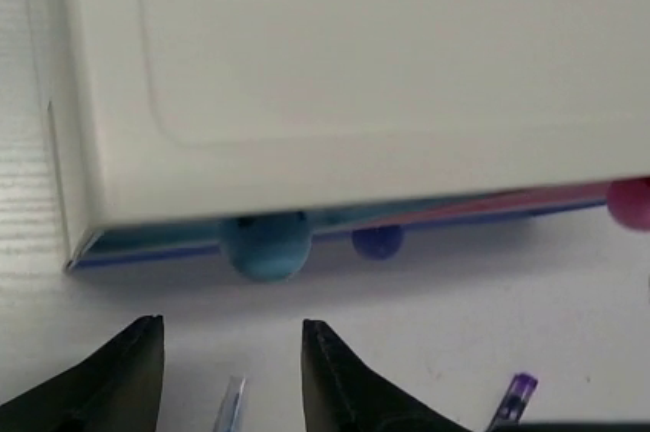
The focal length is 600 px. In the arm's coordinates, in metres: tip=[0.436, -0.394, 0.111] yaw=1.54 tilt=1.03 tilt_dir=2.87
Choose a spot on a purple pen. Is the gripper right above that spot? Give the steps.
Purple pen: pixel (520, 389)
Where the gripper would land: (152, 331)
Offset right in the image ≈ 0.175 m
Offset up in the image ≈ -0.028 m
Image right, in the arm's axes = (cos(yaw), sin(yaw)) = (cos(1.54), sin(1.54)) = (0.031, 1.000)
Image up, in the arm's axes = (-sin(yaw), cos(yaw)) = (-1.000, 0.031)
Move = offset right × image right + offset up × image up = 0.175 × (0.031, 1.000) + (-0.028) × (-1.000, 0.031) = (0.033, 0.174) m
Goal = tip + move = (0.436, -0.394) + (0.033, 0.174) = (0.469, -0.220) m
Length of the move = √(0.033² + 0.174²) = 0.177 m
Lined up (within 0.02 m)? 0.177 ≥ 0.02, so no
